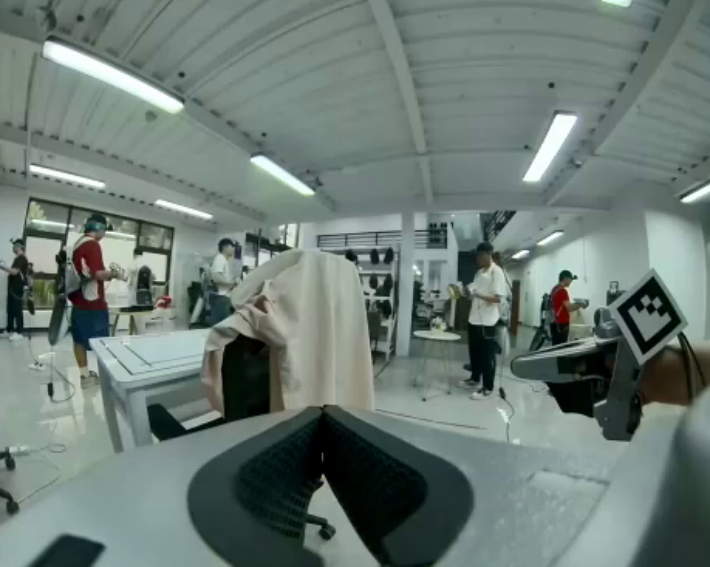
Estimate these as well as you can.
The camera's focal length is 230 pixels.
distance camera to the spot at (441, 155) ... 2.66 meters.
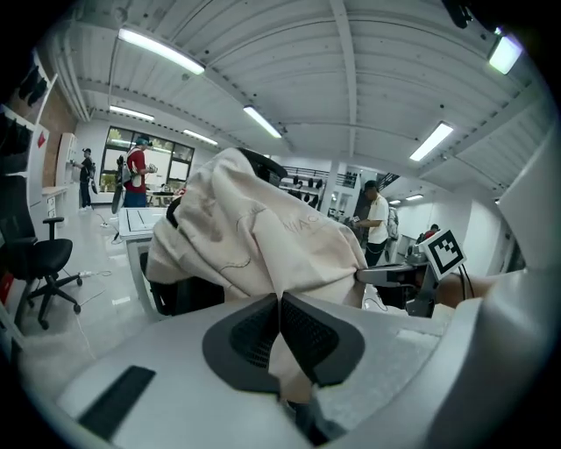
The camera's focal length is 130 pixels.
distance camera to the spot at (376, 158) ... 3.11 meters.
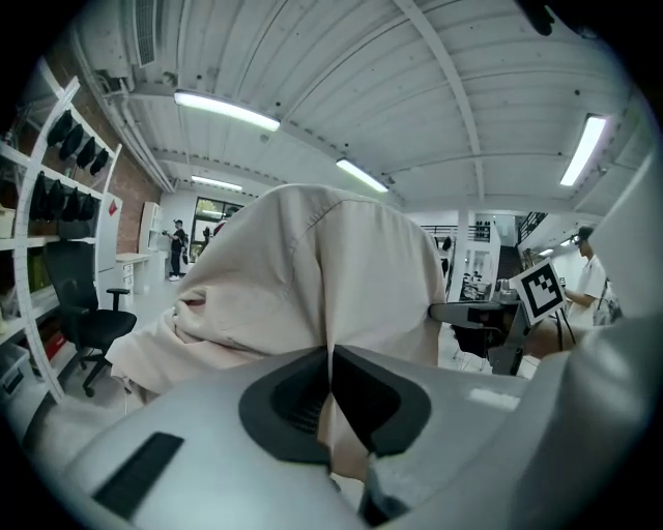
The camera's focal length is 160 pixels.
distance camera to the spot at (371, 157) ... 2.35 meters.
